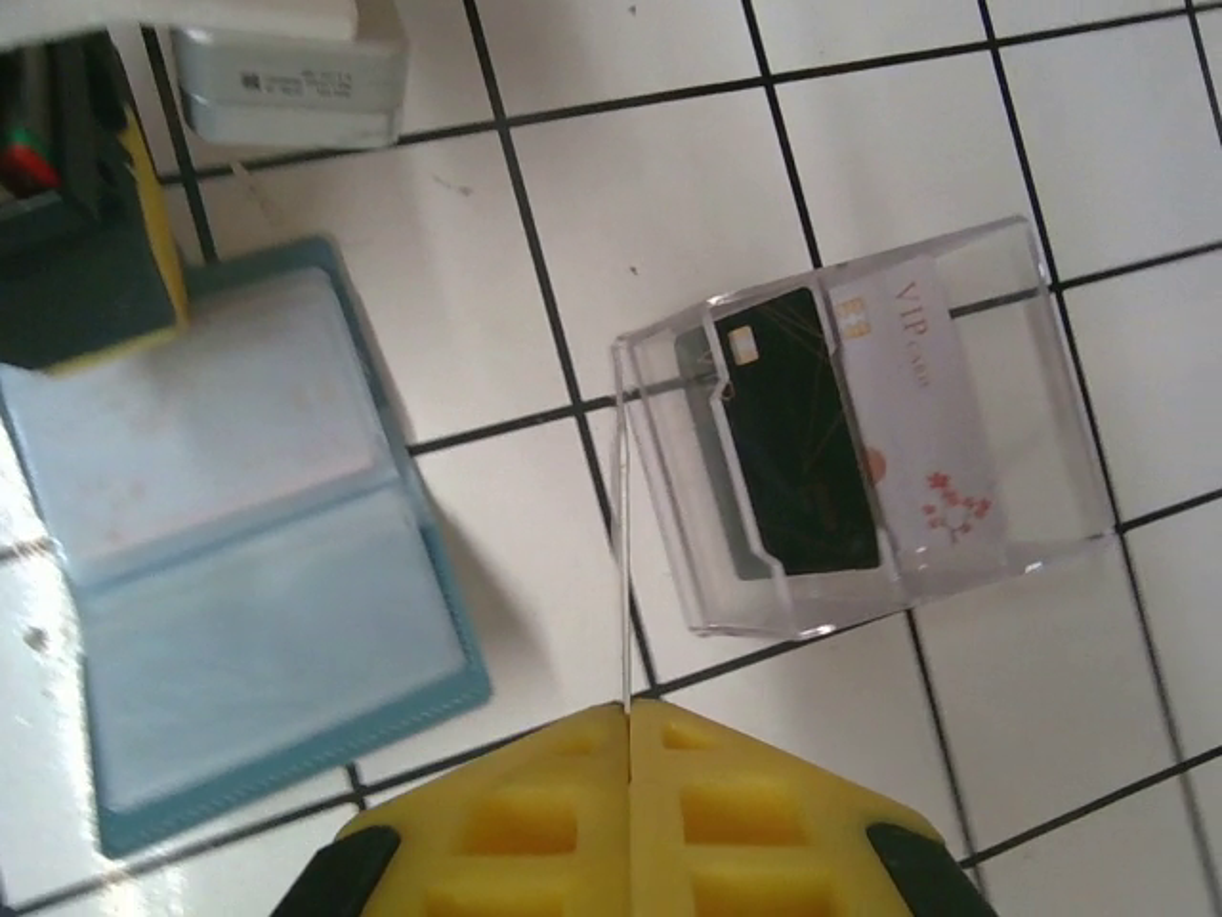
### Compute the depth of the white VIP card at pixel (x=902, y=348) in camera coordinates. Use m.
It's about 0.225 m away.

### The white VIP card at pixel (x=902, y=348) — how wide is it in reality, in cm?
Approximately 3.3 cm.

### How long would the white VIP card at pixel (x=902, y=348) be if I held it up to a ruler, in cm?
8.5 cm or so.

